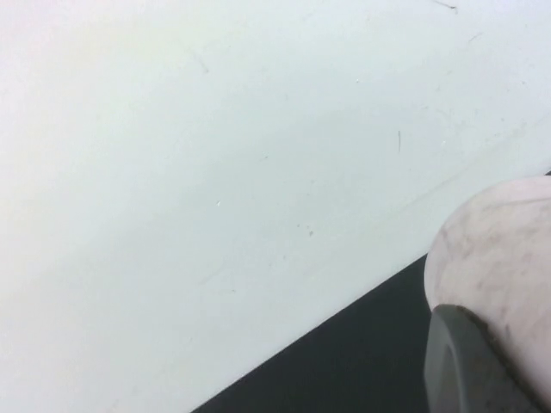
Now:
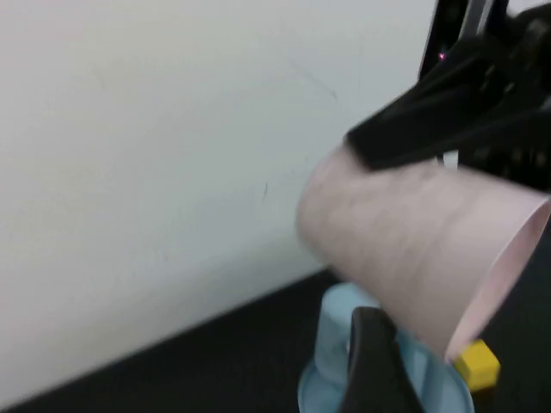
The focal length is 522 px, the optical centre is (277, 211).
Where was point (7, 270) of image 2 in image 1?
[177, 283]
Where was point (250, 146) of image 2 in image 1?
[378, 104]
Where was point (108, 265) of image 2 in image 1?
[266, 260]
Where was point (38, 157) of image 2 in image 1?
[175, 171]
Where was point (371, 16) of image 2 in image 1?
out of view
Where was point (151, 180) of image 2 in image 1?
[285, 166]
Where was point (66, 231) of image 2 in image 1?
[219, 235]
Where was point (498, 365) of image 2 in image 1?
out of view
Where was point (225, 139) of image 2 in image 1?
[350, 104]
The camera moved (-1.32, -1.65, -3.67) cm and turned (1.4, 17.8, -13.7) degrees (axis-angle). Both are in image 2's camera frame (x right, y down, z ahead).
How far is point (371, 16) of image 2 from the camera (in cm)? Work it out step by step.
Same point in image 1: out of view, so can't triangulate
Estimated depth ≈ 60.8 cm
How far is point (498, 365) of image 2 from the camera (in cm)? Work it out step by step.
Same point in image 1: out of view, so can't triangulate
Estimated depth ≈ 57.7 cm
